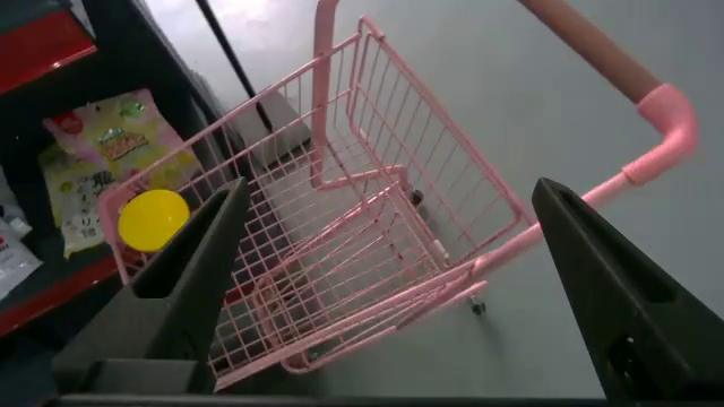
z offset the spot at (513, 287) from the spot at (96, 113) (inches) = 21
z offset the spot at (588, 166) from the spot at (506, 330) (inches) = 9
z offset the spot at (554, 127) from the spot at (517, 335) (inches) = 11
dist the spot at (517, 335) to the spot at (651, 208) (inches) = 25
